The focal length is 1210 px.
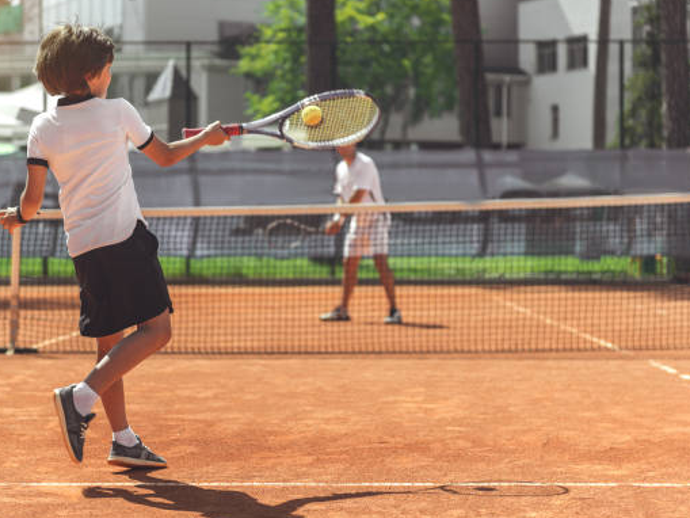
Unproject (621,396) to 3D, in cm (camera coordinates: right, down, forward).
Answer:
(157, 78, 693)

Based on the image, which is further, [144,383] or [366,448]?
[144,383]

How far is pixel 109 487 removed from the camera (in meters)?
4.59

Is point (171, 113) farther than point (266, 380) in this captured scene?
Yes

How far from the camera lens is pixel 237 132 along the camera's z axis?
4726mm

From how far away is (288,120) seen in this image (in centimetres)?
522

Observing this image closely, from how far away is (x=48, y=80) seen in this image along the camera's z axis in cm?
449

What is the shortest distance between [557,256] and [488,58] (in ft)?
119

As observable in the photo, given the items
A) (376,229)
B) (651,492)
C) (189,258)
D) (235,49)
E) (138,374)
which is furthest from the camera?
(235,49)

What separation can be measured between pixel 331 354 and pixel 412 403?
2.59 m

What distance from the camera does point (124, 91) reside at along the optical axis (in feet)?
105

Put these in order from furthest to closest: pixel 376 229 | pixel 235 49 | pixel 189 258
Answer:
pixel 235 49 → pixel 189 258 → pixel 376 229

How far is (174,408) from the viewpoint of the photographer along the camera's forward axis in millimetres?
6532

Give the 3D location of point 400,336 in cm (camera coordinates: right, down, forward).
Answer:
(48, 67, 1040)

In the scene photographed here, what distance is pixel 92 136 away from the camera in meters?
4.49

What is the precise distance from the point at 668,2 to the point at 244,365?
12.7 m

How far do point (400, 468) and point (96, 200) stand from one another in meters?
1.63

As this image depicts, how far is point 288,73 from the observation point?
4164 cm

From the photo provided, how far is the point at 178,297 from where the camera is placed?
14800 mm

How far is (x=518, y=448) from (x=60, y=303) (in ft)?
31.5

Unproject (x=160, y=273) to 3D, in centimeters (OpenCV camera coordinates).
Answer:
(-71, 5, 465)

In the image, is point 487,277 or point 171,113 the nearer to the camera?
point 487,277

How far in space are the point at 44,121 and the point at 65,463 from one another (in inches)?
57.5
